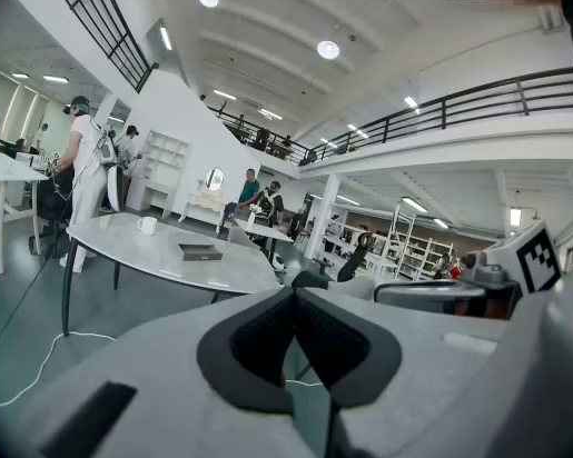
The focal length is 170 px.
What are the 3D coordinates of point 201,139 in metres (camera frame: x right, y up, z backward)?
(-2.231, 2.259, -3.698)

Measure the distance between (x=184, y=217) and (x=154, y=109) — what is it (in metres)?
2.956

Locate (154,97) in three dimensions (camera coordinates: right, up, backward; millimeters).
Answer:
(-3516, 3251, -2860)

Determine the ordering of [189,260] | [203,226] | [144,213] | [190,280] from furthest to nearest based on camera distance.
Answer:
[203,226] → [144,213] → [189,260] → [190,280]

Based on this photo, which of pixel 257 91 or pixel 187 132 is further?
pixel 257 91

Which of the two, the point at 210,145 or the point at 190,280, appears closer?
the point at 190,280

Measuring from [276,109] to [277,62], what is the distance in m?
2.958

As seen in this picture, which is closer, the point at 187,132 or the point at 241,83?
the point at 187,132

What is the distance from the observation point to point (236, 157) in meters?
4.197

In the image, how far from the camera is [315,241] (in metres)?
4.471

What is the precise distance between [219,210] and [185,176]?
1.269 metres

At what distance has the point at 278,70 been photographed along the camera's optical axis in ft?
15.507

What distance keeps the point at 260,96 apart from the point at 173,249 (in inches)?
338.88

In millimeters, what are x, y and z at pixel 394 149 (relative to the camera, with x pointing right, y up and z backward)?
(1842, 1312, -2314)

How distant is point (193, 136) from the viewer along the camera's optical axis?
3.578 m

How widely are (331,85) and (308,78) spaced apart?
0.970 metres

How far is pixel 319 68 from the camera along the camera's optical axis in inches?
170.28

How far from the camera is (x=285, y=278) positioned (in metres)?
3.106

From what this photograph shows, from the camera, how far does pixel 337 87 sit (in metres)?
4.921

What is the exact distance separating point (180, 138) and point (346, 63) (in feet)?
18.820

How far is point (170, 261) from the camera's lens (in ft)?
2.443

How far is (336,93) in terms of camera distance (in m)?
4.998

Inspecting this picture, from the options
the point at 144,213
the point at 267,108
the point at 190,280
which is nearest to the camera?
the point at 190,280
